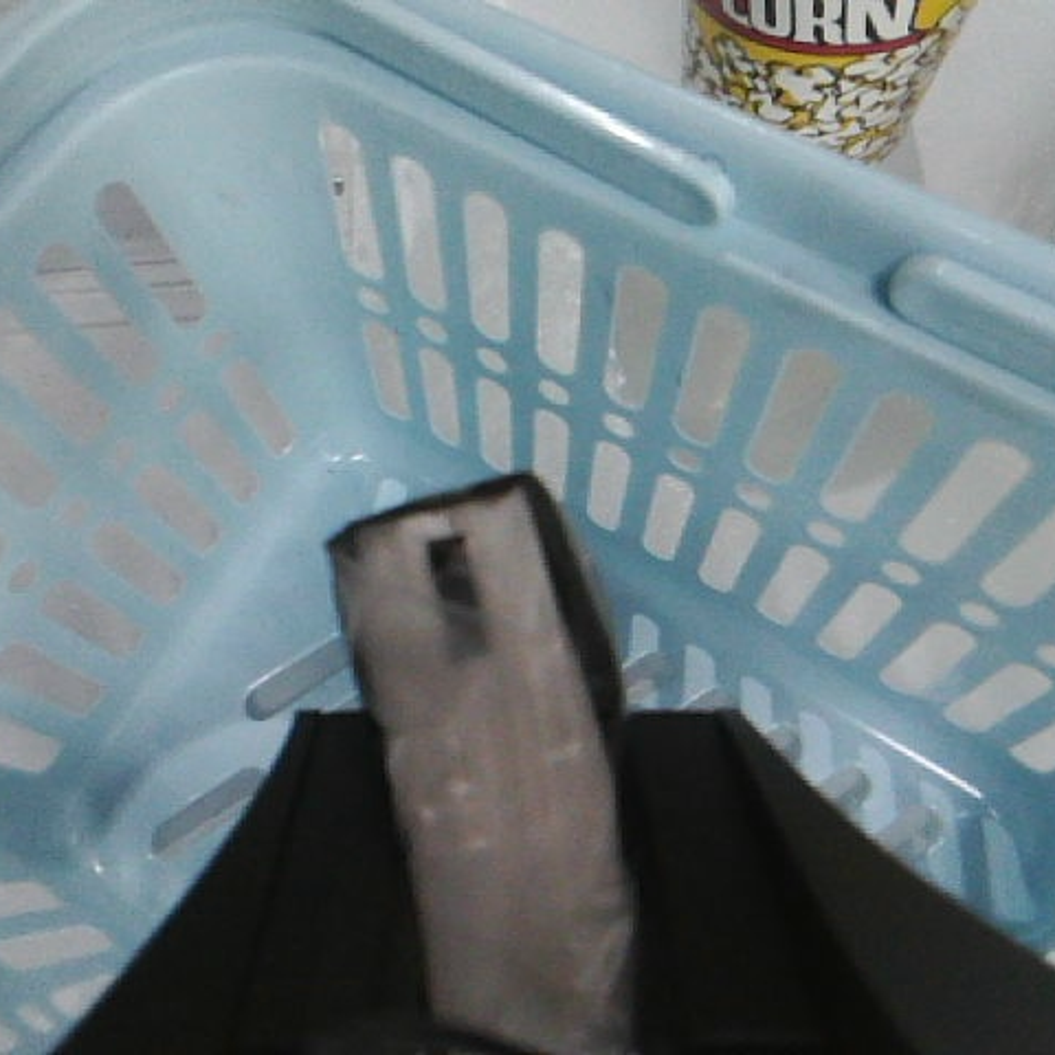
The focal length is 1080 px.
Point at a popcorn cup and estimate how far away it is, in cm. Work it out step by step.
Location: (838, 71)
Opposite edges: (686, 80), (930, 80)
Size in pixels = 930 - 686 = 244 px
Actual size ≈ 8.2 cm
Depth = focal length · actual size / size in pixels = 1080 · 8.2 / 244 = 36.3 cm
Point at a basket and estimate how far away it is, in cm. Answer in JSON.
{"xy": [207, 280], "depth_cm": 27.0}
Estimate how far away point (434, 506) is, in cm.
10.8
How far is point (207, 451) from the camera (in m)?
0.31
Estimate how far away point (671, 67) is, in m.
0.43
